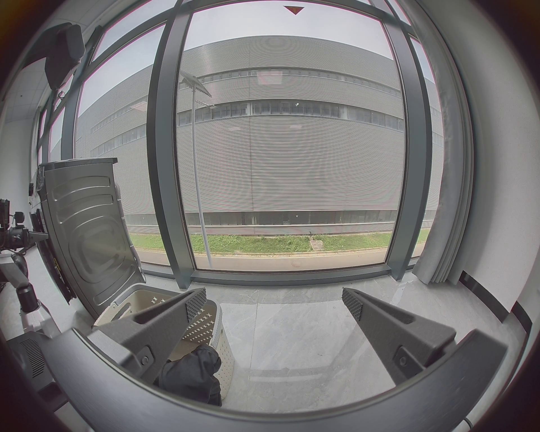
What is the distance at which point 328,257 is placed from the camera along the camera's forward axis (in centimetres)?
91.2

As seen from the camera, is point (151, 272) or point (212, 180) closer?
point (212, 180)

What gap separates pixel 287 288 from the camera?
859 mm

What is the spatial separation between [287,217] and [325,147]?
0.438m

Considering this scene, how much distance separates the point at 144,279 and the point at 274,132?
1.167m

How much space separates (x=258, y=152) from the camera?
0.714 meters

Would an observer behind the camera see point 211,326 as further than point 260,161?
No

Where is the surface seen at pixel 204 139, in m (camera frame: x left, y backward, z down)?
(0.354, -0.689, -0.412)

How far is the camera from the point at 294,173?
2.458ft

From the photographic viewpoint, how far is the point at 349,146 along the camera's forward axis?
69.8 cm

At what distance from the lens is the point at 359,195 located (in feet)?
2.563

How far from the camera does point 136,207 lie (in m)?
0.810

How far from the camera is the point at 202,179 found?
2.495 feet

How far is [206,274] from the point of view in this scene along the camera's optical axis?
3.011ft

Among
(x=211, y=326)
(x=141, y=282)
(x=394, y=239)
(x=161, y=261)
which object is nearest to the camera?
(x=211, y=326)

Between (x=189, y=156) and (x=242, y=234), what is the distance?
1.791ft

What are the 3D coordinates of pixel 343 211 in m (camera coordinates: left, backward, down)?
(-0.436, -0.813, -0.028)

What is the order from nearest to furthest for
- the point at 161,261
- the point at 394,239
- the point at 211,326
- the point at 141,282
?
the point at 211,326 < the point at 141,282 < the point at 394,239 < the point at 161,261

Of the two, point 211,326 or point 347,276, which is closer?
point 211,326

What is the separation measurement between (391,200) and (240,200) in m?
0.965

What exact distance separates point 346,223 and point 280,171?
1.670ft

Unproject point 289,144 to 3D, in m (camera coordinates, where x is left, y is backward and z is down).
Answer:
(-0.098, -0.701, -0.364)

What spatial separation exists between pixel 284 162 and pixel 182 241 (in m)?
0.758
